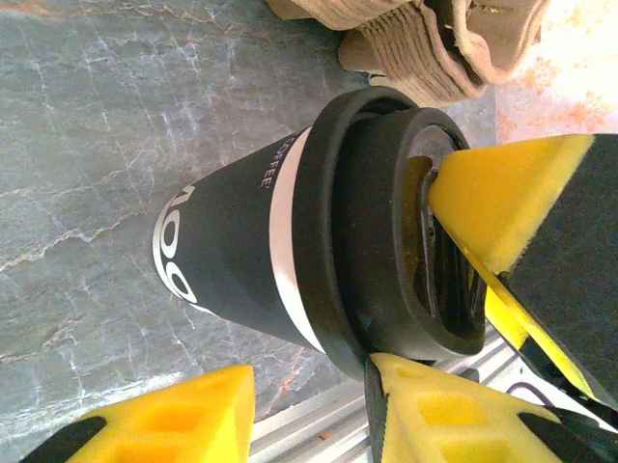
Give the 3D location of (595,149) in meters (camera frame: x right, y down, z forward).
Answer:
(0.059, -0.017, 0.076)

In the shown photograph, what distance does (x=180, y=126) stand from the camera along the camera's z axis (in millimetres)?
182

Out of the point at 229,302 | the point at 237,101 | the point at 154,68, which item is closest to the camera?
the point at 229,302

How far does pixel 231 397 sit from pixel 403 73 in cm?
22.0

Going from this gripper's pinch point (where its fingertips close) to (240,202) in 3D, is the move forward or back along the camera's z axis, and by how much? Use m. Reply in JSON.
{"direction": "forward", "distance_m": 0.018}

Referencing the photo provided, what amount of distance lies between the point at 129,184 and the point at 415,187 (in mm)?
123

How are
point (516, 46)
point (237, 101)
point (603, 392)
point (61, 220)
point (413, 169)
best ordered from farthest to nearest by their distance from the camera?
point (516, 46) → point (237, 101) → point (61, 220) → point (413, 169) → point (603, 392)

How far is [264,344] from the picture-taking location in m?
0.22

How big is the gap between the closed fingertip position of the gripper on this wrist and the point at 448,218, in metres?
0.05

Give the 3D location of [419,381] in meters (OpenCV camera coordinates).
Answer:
(0.023, 0.030, 0.076)

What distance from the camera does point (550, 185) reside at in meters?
0.08

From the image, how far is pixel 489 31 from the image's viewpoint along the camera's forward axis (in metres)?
0.26

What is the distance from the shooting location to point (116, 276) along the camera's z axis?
0.16 metres

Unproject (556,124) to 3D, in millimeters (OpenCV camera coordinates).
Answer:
(383, -163, 571)

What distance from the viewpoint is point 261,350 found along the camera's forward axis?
216 millimetres

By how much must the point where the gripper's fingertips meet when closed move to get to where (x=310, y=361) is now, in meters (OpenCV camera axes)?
(0.003, 0.049, 0.152)

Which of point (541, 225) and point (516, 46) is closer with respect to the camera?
point (541, 225)

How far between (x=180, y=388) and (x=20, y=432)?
4.18 inches

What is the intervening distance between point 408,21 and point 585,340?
0.639 feet

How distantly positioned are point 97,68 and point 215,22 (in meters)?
0.07

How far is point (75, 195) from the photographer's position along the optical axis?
0.15 metres

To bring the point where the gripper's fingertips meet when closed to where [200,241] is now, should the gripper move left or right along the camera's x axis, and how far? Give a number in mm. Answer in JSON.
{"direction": "left", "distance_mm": 37}

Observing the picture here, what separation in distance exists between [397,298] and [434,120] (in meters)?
0.05

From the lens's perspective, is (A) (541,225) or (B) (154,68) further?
(B) (154,68)

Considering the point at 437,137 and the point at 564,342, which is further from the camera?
the point at 437,137

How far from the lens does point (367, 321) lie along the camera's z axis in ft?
0.29

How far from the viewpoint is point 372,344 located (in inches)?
3.63
